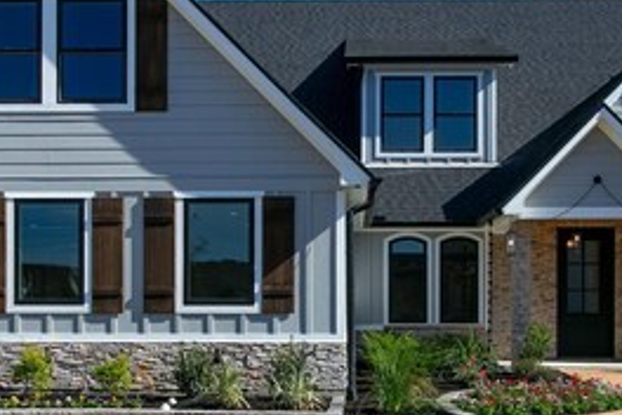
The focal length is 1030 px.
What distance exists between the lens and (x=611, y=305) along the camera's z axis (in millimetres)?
20089

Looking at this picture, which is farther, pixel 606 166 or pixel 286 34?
pixel 286 34

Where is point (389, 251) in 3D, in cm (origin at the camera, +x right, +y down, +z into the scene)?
(155, 85, 2017)

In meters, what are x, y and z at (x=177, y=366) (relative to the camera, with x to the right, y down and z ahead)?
(-1.93, 2.30, 14.94)

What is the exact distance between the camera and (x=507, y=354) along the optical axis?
19348 mm

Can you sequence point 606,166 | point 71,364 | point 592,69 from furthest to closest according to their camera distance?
point 592,69 > point 606,166 > point 71,364

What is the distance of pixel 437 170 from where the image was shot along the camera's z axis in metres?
20.5

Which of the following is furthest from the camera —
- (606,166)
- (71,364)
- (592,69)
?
(592,69)

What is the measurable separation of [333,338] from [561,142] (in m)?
6.31

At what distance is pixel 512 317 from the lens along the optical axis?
756 inches

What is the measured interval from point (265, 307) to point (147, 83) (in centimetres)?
374

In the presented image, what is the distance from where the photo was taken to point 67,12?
50.2ft

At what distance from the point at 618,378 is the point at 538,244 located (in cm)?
306

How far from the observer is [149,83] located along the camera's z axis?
15.2 m

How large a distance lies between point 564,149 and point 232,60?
6722 mm

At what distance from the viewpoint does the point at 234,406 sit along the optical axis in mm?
13737

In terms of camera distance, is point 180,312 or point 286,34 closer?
point 180,312

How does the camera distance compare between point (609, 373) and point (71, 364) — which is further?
point (609, 373)

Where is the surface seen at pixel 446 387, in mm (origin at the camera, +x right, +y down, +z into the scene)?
(2185, 2900, 16625)

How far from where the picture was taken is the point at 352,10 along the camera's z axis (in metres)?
24.3

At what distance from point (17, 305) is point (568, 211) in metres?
9.69

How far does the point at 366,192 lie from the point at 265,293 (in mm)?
2307

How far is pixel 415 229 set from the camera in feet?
64.9
